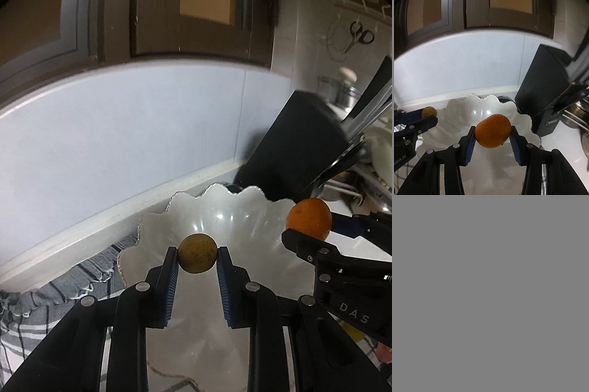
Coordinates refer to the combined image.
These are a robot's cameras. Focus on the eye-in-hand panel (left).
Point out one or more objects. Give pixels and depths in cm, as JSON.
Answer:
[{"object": "small brownish-yellow fruit", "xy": [197, 254], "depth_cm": 10.6}]

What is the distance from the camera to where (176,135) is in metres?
0.266

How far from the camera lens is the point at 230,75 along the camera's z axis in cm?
25.3

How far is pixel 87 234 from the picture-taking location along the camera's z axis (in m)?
0.239

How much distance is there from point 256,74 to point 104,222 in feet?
1.207

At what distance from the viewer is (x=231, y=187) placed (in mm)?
325

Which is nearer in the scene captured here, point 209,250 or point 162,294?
point 162,294

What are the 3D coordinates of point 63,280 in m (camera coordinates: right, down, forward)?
(-0.207, 0.127, 0.210)

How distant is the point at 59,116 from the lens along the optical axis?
0.146 m

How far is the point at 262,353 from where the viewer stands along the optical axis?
0.040 metres

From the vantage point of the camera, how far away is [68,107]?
0.148 m

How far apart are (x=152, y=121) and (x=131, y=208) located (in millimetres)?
134

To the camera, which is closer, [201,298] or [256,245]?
[201,298]

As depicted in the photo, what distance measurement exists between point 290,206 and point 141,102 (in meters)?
0.259

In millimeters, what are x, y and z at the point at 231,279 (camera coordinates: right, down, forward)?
(18, 41, 85)

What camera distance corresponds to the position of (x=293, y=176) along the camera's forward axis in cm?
25.8

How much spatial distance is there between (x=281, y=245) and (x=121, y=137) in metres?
0.278

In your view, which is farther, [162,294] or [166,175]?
[166,175]
